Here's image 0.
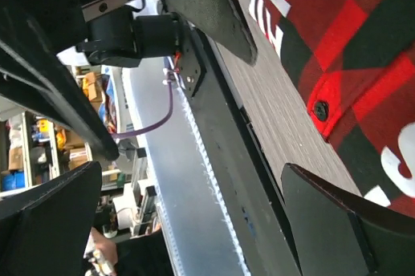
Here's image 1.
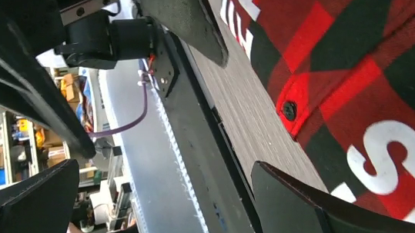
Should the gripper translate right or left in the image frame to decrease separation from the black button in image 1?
right
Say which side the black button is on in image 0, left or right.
right
